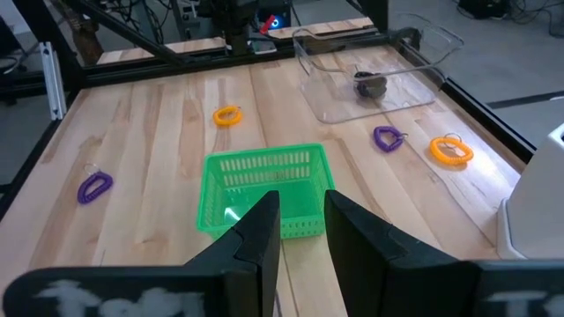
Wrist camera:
object width the orange keychain at (451,161):
56 millimetres
straight-line distance the green basket at (288,170) to the orange keychain at (451,161):
234 millimetres
